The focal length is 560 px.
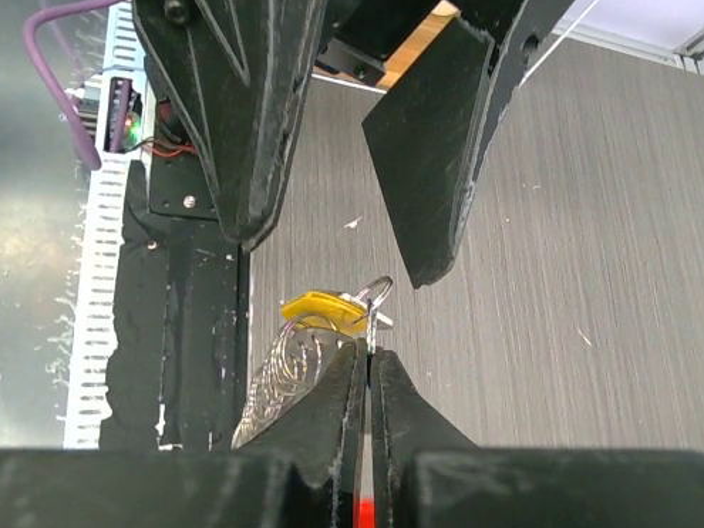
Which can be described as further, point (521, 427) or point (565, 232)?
point (565, 232)

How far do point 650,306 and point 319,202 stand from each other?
1.386ft

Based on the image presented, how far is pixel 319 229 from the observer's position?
0.552 metres

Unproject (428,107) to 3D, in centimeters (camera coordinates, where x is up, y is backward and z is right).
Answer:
(5.2, -18.9, 2.6)

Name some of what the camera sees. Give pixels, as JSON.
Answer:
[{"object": "keyring", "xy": [373, 296]}]

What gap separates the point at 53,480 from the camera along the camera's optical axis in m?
0.033

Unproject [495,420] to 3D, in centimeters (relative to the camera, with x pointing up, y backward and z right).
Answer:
(-15.7, -54.5, 14.4)

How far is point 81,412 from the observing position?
0.436 meters

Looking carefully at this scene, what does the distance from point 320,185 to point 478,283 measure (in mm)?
195

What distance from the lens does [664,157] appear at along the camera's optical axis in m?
0.752

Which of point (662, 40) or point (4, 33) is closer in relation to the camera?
point (4, 33)

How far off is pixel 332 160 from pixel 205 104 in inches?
17.04

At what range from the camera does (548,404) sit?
0.569 m

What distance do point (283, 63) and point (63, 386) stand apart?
15.61 inches

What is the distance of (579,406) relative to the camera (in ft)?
1.904

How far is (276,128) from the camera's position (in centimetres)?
13.4

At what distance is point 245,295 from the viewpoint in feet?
1.668

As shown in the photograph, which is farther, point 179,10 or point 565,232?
point 565,232
